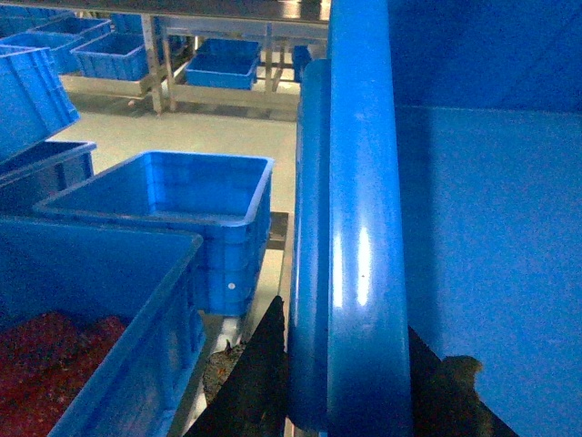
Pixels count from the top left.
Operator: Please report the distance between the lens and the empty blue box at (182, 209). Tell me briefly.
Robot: Maybe 93.4 centimeters.
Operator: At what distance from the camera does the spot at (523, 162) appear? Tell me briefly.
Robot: Around 26.5 centimeters.
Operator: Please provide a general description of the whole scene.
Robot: A large, glossy blue object fills much of the right side of the view, with dark gripper-like parts at the bottom edge. Several open containers stand on the left and in the background, and the one at the lower left holds something dark red. Metal framework is visible farther back.
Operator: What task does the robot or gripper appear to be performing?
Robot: Possibly handling a large blue item
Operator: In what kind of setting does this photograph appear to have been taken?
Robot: It appears to have been taken in an industrial or warehouse-like area with a pale floor.
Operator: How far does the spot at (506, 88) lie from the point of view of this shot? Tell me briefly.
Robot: 27.2 centimeters, roughly.
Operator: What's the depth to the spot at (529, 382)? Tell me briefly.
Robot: The spot at (529, 382) sits about 21.1 centimeters away.
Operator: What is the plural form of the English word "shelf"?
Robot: The plural form of "shelf" is "shelves".
